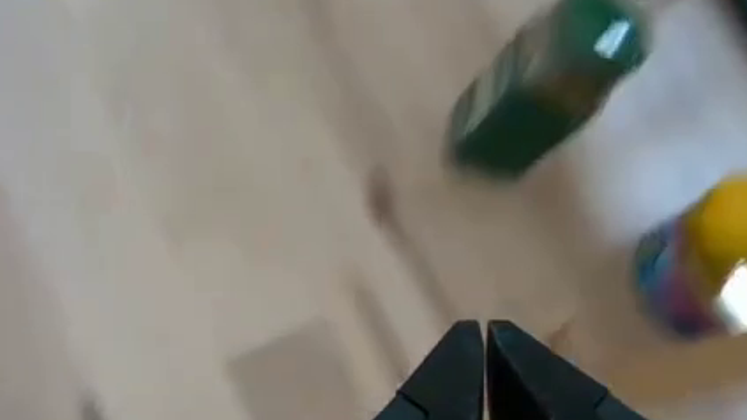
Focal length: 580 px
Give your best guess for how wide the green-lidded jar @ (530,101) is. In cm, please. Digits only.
5.0
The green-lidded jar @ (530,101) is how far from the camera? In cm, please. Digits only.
25.5
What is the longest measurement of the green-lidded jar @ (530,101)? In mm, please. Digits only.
106
